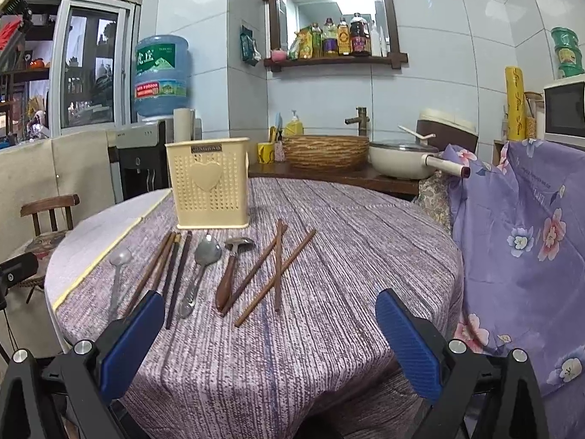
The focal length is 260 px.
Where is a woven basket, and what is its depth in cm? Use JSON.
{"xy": [307, 152], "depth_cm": 97.3}
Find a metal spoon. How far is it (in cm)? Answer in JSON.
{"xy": [208, 252], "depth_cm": 34.0}
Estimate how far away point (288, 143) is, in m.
1.028
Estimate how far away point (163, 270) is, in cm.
31.6
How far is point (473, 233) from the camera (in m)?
0.624
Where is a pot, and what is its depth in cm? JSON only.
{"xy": [399, 160], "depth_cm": 79.5}
